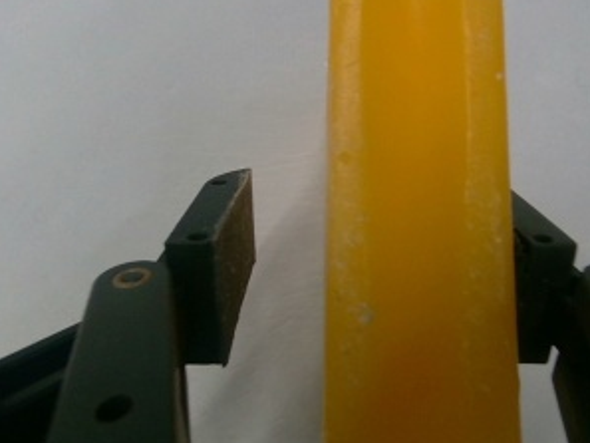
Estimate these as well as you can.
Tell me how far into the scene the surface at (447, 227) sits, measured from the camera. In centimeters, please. 6.5 centimeters
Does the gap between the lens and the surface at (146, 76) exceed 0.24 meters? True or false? False
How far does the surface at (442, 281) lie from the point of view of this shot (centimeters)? 6.1 centimeters
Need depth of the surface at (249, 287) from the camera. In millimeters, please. 136 millimeters
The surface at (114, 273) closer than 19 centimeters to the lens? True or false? True
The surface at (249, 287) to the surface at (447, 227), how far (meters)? 0.083 meters
